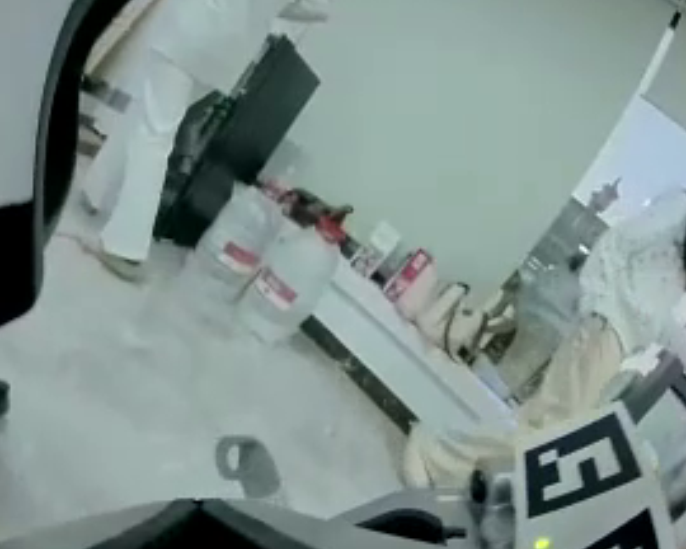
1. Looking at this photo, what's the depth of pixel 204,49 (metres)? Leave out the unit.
1.08
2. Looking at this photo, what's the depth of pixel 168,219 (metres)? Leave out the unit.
1.62
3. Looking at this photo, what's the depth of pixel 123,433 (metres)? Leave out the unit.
0.66
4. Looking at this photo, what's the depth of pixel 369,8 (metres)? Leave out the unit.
2.22
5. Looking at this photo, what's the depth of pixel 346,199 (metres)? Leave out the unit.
2.20
